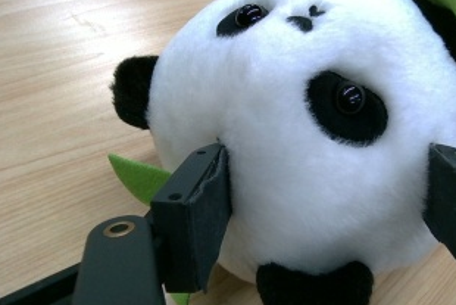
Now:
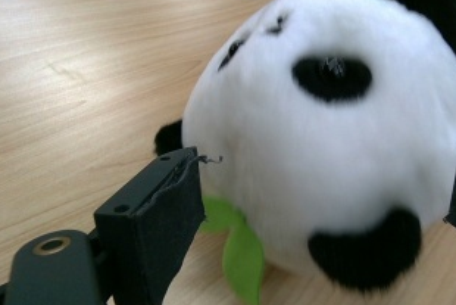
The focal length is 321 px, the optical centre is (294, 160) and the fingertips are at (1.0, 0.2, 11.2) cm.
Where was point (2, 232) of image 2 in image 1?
[8, 170]
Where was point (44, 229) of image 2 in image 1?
[50, 172]
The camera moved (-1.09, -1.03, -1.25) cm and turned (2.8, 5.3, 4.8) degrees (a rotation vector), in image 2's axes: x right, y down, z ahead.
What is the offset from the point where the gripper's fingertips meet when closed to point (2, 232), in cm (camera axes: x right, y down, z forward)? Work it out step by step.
In image 1: (8, 170)
Lens distortion: small
Without the rotation = (8, 170) rotated by (-2.8, -5.3, -4.8) degrees = (-49, 215)
Parallax in x = -49 − 2 = -51 px
Pixels from centre = -49 − 294 = -343 px
Depth = (focal length × move right − pixels from centre × move ahead) / parallax = (321 × (-1.09) − (-343) × (-1.25)) / (-51) = (-349.89 − 428.75) / (-51) = -778.64 / (-51) = 15.3 cm
Right of the camera ≈ -14.1 cm
Down from the camera ≈ 3.4 cm
From the fingertips = (right, down, depth) − fingertips = (-14.1, 3.4, 15.3) − (1.0, 0.2, 11.2) = (-15.1, 3.2, 4.1) cm
Is that point where the fingertips would close? no
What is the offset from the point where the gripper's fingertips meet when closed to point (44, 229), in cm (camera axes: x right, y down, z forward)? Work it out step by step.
In image 1: (50, 172)
Lens distortion: small
Without the rotation = (50, 172) rotated by (-2.8, -5.3, -4.8) degrees = (1, 213)
Parallax in x = 1 − 44 = -43 px
Pixels from centre = 1 − 294 = -293 px
Depth = (focal length × move right − pixels from centre × move ahead) / parallax = (321 × (-1.09) − (-293) × (-1.25)) / (-43) = (-349.89 − 366.25) / (-43) = -716.14 / (-43) = 16.7 cm
Right of the camera ≈ -13.2 cm
Down from the camera ≈ 3.6 cm
From the fingertips = (right, down, depth) − fingertips = (-13.2, 3.6, 16.7) − (1.0, 0.2, 11.2) = (-14.2, 3.4, 5.5) cm
Is that point where the fingertips would close? no
